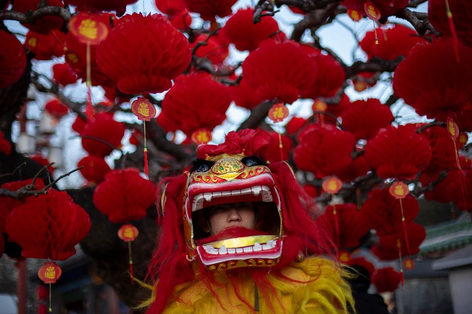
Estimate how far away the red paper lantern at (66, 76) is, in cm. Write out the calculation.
Endpoints: (52, 77), (77, 77)
Physical size ≈ 31.0 cm
Size in the image = 77 − 52 = 25 px
Focal length ≈ 430 px
Depth = focal length × physical size ÷ size in the image = 430 × 31.0 ÷ 25 = 533.2 cm
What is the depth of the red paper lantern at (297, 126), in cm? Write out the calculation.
Endpoints: (286, 132), (303, 117)
Physical size ≈ 34.1 cm
Size in the image = √((303 − 286)² + (132 − 117)²) = 23 px
Depth = focal length × physical size ÷ size in the image = 430 × 34.1 ÷ 23 = 637.5 cm
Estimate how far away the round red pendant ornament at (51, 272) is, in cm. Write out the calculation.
Endpoints: (37, 272), (61, 272)
Physical size ≈ 15.9 cm
Size in the image = 61 − 37 = 24 px
Depth = focal length × physical size ÷ size in the image = 430 × 15.9 ÷ 24 = 284.9 cm
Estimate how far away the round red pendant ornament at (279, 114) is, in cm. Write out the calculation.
Endpoints: (268, 113), (289, 113)
Physical size ≈ 16.6 cm
Size in the image = 289 − 268 = 21 px
Depth = focal length × physical size ÷ size in the image = 430 × 16.6 ÷ 21 = 339.9 cm
